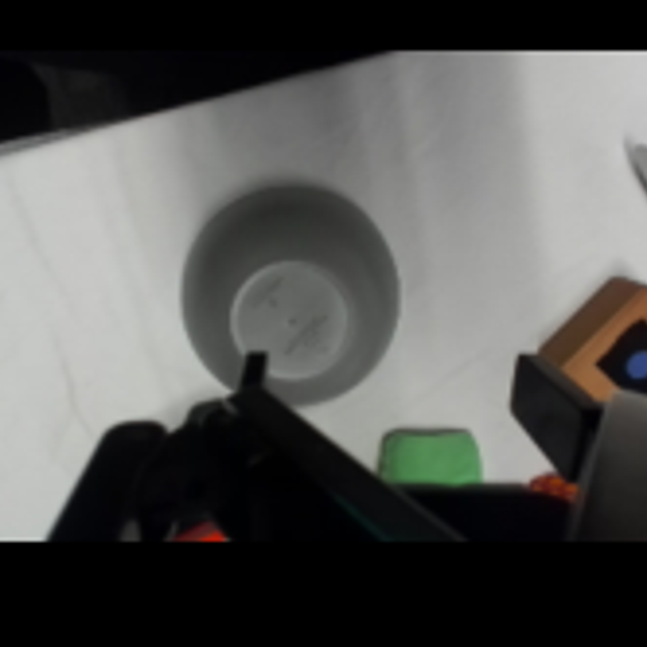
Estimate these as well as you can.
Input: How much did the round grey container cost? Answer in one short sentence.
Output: I can't tell its price from this photo.
Input: When you look at this picture and think about how far things are from the camera, which would you say is nearer, the block @ (629, 356) or the bowl @ (290, 290)?
Output: bowl
Input: Of the two, the spot at (555, 95) and the spot at (473, 411), which one is farther back?
Output: spot at (473, 411)
Input: Tell me if the spot at (383, 208) is beyond 30 inches from the camera. Answer yes or no.
Output: No.
Input: Using depth, how far is the block @ (629, 356) from the bowl @ (290, 290)? Measure in inches. A rough figure will do. Digits only.
Output: 10
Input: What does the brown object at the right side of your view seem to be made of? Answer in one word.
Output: Wood
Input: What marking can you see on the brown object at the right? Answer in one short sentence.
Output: It has a black shape with a blue spot inside it.
